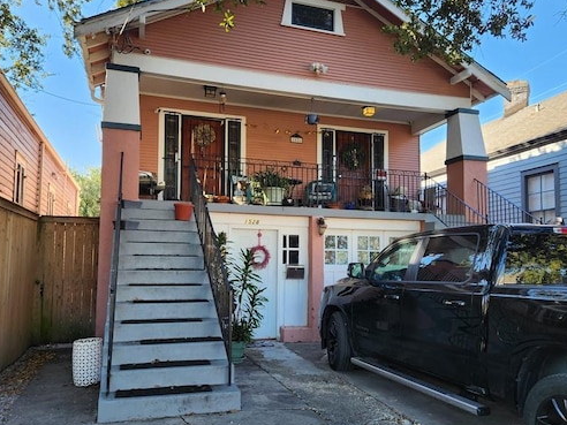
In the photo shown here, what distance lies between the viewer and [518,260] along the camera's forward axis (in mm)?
3809

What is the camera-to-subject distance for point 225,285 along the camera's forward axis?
531 centimetres

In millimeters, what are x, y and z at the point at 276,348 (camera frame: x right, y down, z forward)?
(-126, 2334, 8067)

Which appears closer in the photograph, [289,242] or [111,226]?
[111,226]

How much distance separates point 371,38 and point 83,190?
112 ft

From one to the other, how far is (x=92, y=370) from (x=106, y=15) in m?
5.48

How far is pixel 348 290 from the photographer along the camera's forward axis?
6.08 meters

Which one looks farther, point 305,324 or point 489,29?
point 305,324

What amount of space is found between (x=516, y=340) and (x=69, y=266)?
726 cm

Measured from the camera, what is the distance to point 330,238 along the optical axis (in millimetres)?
9468

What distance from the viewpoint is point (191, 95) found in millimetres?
10481

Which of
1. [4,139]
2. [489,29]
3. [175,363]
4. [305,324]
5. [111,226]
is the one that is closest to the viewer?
[175,363]

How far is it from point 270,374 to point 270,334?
2783 mm

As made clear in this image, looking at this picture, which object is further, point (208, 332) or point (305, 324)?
point (305, 324)

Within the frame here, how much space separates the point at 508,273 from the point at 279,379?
3277 millimetres

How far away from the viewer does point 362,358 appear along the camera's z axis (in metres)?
5.70

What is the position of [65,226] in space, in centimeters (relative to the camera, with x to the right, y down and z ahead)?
(-379, 25, 832)

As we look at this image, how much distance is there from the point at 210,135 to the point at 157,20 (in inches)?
114

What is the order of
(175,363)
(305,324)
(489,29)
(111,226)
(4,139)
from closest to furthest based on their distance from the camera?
(175,363), (489,29), (111,226), (305,324), (4,139)

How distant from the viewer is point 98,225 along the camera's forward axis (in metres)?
8.54

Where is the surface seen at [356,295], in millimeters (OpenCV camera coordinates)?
(906, 1027, 5808)

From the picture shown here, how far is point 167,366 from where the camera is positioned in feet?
16.5

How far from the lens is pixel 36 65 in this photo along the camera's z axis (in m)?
10.2
